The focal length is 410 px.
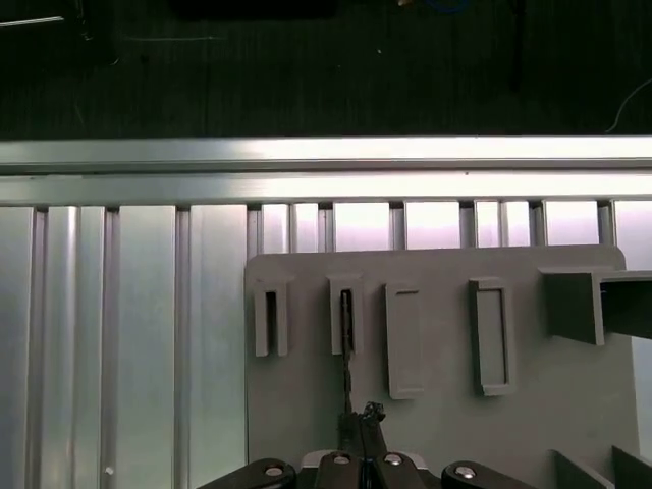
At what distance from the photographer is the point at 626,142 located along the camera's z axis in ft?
0.748

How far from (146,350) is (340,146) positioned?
0.154 m

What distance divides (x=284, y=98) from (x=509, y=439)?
3.153 feet

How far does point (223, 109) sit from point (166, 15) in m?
0.299

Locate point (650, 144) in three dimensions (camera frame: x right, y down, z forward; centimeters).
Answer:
(18.6, -6.1, 22.8)

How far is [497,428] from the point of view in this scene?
0.214m

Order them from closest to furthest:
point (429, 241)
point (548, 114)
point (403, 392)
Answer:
1. point (403, 392)
2. point (429, 241)
3. point (548, 114)

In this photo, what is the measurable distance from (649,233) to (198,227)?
25.4 cm

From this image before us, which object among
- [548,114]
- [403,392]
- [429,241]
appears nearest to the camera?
[403,392]

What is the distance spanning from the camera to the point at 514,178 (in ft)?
0.745

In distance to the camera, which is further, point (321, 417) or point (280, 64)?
point (280, 64)

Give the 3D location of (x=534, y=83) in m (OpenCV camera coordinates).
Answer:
(0.541, -0.431, 1.030)

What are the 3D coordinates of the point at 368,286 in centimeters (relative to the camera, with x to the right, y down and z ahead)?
(2.3, 1.9, 21.5)

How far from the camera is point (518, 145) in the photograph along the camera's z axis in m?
0.227

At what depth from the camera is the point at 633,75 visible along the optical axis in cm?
103.4

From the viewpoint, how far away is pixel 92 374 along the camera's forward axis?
216 mm

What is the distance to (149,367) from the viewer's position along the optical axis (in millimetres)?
217

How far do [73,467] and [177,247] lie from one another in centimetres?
13.0

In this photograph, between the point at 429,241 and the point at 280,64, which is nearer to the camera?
the point at 429,241

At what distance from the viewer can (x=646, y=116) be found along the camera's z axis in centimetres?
102.4

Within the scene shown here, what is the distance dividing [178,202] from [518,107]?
41.01 inches

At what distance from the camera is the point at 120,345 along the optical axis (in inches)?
8.54

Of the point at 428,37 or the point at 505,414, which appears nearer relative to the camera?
the point at 505,414
